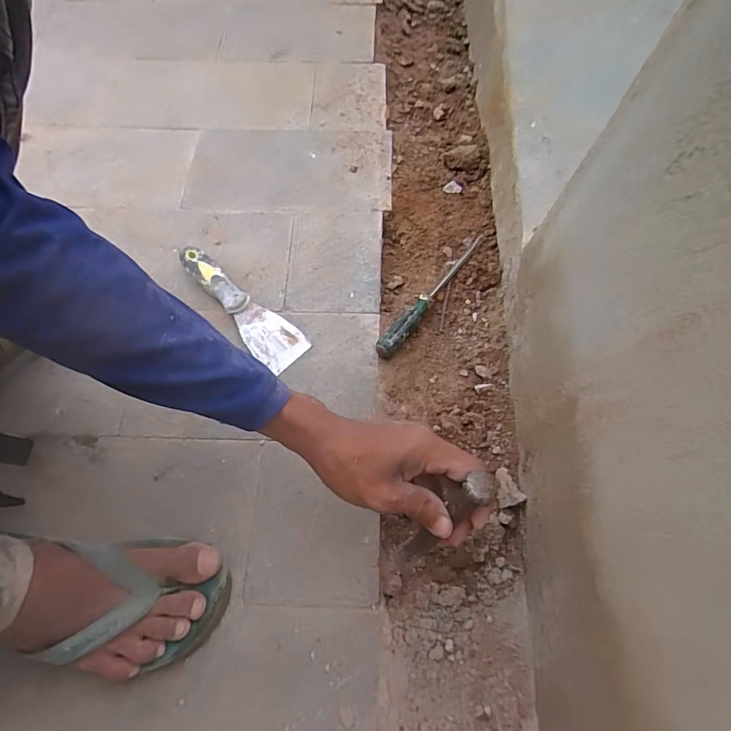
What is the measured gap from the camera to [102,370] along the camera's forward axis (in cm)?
27.9

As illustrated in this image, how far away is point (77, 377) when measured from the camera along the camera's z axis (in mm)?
482

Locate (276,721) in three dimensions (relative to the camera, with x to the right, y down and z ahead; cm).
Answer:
(-7.2, 29.1, 36.2)

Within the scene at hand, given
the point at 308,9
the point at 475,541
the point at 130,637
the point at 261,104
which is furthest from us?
the point at 308,9

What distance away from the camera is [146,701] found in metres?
0.371

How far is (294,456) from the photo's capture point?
450 millimetres

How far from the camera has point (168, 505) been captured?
43.6cm

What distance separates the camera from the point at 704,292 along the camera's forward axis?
0.217 meters

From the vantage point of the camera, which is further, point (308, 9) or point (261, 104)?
point (308, 9)

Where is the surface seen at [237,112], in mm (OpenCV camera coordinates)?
(-188, -373, 654)

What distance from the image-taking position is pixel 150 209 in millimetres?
589

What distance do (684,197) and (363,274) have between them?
1.146 ft

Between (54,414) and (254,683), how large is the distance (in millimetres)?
336

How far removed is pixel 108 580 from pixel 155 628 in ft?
0.183

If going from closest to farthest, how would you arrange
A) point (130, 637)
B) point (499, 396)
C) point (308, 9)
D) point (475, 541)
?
point (130, 637) < point (475, 541) < point (499, 396) < point (308, 9)

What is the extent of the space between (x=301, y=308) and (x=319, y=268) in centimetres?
5.8

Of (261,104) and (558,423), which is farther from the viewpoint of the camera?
(261,104)

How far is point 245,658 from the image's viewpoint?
1.247ft

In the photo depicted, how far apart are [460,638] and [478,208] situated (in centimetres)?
50.1

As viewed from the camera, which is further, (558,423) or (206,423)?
(206,423)

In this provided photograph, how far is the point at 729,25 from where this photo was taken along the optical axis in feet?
0.685

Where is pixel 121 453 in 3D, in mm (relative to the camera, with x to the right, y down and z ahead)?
(-251, 90, 456)

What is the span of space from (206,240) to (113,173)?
0.189m
